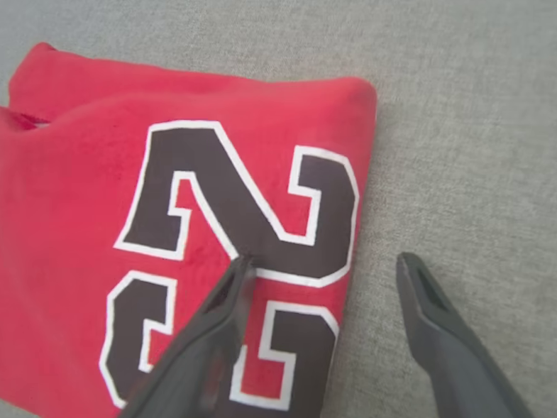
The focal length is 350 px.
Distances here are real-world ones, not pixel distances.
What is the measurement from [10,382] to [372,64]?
0.20 m

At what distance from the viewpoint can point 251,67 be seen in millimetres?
159

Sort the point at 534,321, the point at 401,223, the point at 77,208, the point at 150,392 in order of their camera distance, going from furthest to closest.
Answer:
the point at 77,208, the point at 401,223, the point at 534,321, the point at 150,392

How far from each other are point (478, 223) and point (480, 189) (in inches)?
0.44

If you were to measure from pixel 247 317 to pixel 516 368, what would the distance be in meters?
0.07

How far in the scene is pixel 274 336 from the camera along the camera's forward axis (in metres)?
0.10

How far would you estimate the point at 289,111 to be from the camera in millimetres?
108

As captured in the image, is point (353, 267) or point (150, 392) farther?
point (353, 267)

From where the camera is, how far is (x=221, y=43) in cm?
17.3

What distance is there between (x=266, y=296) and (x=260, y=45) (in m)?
0.12

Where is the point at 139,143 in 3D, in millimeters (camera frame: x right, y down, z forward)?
(-51, -24, 136)

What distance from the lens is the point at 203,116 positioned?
0.12 metres

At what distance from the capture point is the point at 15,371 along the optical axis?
158 millimetres

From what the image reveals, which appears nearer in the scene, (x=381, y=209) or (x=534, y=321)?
(x=534, y=321)

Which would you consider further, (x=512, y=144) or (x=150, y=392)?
(x=512, y=144)

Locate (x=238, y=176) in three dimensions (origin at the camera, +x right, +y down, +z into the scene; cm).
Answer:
(-1.2, -1.0, 10.8)

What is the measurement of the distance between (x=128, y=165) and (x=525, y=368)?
144mm

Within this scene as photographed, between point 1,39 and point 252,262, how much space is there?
13.14 inches

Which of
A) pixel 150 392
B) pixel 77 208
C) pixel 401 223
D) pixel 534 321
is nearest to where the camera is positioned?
pixel 150 392

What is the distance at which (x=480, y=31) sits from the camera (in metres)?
0.12

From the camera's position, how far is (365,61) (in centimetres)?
13.4

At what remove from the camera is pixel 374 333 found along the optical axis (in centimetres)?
10.5

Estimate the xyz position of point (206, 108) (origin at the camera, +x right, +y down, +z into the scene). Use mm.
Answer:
(-24, -34, 122)
